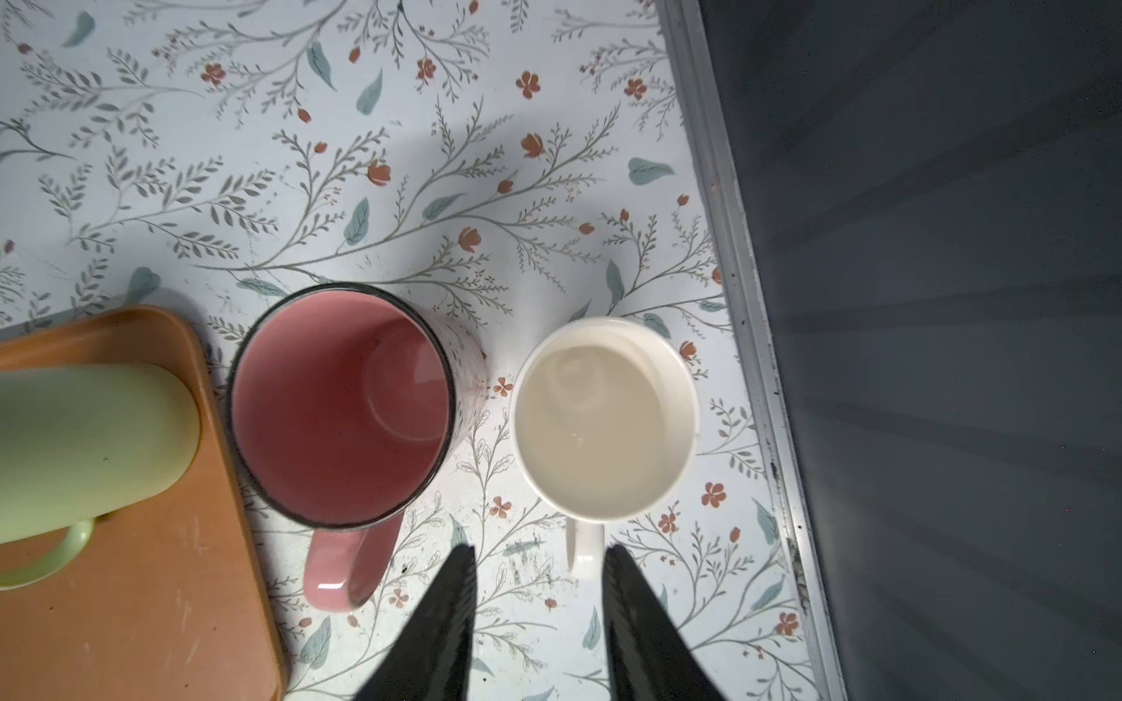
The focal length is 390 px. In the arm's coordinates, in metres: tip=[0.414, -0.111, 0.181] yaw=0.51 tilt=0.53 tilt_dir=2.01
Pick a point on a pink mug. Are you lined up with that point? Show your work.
Pink mug: pixel (356, 378)
Going straight down, the gripper lands at: (538, 486)
Gap right in the picture ≈ -0.110 m
Gap up in the picture ≈ 0.040 m
Picture right, in the arm's axes = (cos(yaw), sin(yaw)) = (cos(0.51), sin(0.51)) = (0.873, 0.488)
Picture up, in the arm's axes = (-sin(yaw), cos(yaw)) = (-0.488, 0.873)
Move = gap right * picture right + gap up * picture up = -0.110 * (0.873, 0.488) + 0.040 * (-0.488, 0.873) = (-0.116, -0.019) m
New position = tip + move = (0.414, -0.111) + (-0.116, -0.019) = (0.298, -0.130) m
Distance to move = sqrt((-0.116)^2 + (-0.019)^2) = 0.118 m
Lined up (within 0.02 m)? 0.118 >= 0.02, so no
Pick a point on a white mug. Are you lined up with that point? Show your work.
White mug: pixel (605, 412)
Going straight down, the gripper lands at: (538, 486)
Gap right in the picture ≈ 0.045 m
Gap up in the picture ≈ 0.022 m
Picture right, in the arm's axes = (cos(yaw), sin(yaw)) = (cos(0.51), sin(0.51)) = (0.873, 0.488)
Picture up, in the arm's axes = (-sin(yaw), cos(yaw)) = (-0.488, 0.873)
Move = gap right * picture right + gap up * picture up = 0.045 * (0.873, 0.488) + 0.022 * (-0.488, 0.873) = (0.029, 0.041) m
New position = tip + move = (0.414, -0.111) + (0.029, 0.041) = (0.443, -0.070) m
Distance to move = sqrt(0.029^2 + 0.041^2) = 0.050 m
Lined up (within 0.02 m)? 0.050 >= 0.02, so no
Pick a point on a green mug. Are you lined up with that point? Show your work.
Green mug: pixel (99, 427)
Going straight down, the gripper lands at: (538, 486)
Gap right in the picture ≈ -0.223 m
Gap up in the picture ≈ 0.016 m
Picture right, in the arm's axes = (cos(yaw), sin(yaw)) = (cos(0.51), sin(0.51)) = (0.873, 0.488)
Picture up, in the arm's axes = (-sin(yaw), cos(yaw)) = (-0.488, 0.873)
Move = gap right * picture right + gap up * picture up = -0.223 * (0.873, 0.488) + 0.016 * (-0.488, 0.873) = (-0.202, -0.095) m
New position = tip + move = (0.414, -0.111) + (-0.202, -0.095) = (0.212, -0.206) m
Distance to move = sqrt((-0.202)^2 + (-0.095)^2) = 0.223 m
Lined up (within 0.02 m)? 0.223 >= 0.02, so no
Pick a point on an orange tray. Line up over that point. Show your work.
Orange tray: pixel (149, 621)
Going straight down, the gripper lands at: (538, 486)
Gap right in the picture ≈ -0.244 m
Gap up in the picture ≈ -0.108 m
Picture right, in the arm's axes = (cos(yaw), sin(yaw)) = (cos(0.51), sin(0.51)) = (0.873, 0.488)
Picture up, in the arm's axes = (-sin(yaw), cos(yaw)) = (-0.488, 0.873)
Move = gap right * picture right + gap up * picture up = -0.244 * (0.873, 0.488) + (-0.108) * (-0.488, 0.873) = (-0.160, -0.213) m
New position = tip + move = (0.414, -0.111) + (-0.160, -0.213) = (0.254, -0.324) m
Distance to move = sqrt((-0.160)^2 + (-0.213)^2) = 0.266 m
Lined up before the move (within 0.02 m)? 0.266 >= 0.02, so no
